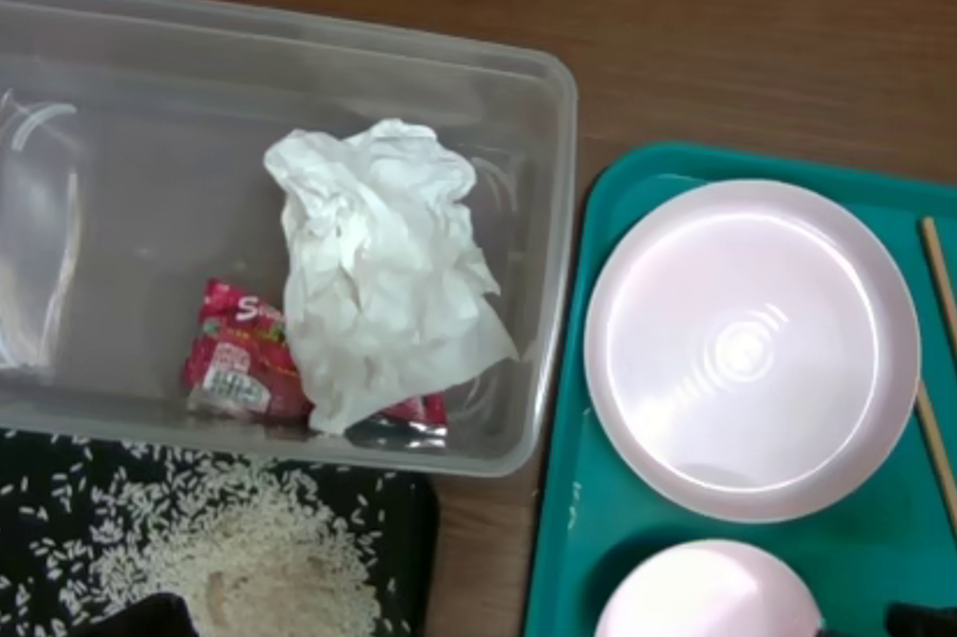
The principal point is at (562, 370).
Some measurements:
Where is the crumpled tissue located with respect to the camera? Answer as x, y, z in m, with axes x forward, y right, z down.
(0.374, -0.087, -0.053)
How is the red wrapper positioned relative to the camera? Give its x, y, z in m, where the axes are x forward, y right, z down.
(0.375, -0.164, 0.001)
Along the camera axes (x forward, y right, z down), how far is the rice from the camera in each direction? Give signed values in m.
(0.396, -0.154, 0.121)
